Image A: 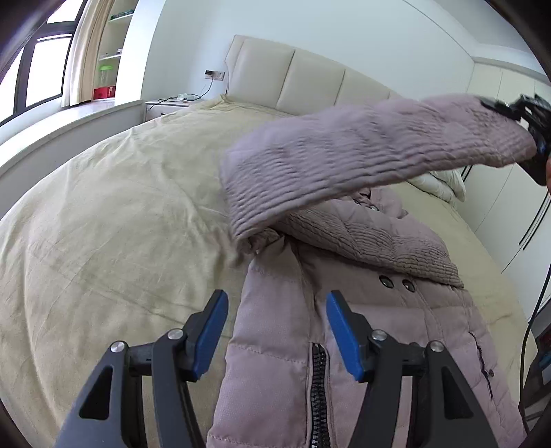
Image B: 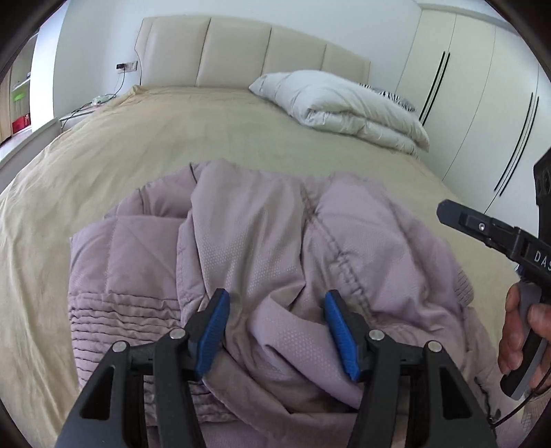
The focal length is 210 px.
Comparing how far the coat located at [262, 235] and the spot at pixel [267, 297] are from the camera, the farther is the coat located at [262, 235].
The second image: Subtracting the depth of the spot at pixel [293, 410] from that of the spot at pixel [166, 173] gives 21 centimetres.
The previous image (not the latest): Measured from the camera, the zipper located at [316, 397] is 13 centimetres away.
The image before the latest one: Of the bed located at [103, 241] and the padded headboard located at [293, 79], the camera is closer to the bed.
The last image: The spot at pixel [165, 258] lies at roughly 15 centimetres from the camera.
